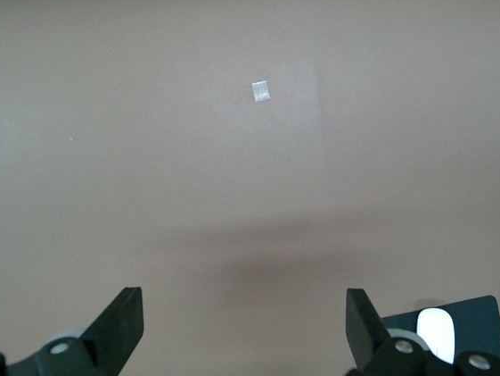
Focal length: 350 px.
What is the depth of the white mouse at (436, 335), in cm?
55.0
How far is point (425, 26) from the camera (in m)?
0.540
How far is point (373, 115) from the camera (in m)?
0.551
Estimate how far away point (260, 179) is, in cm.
56.4
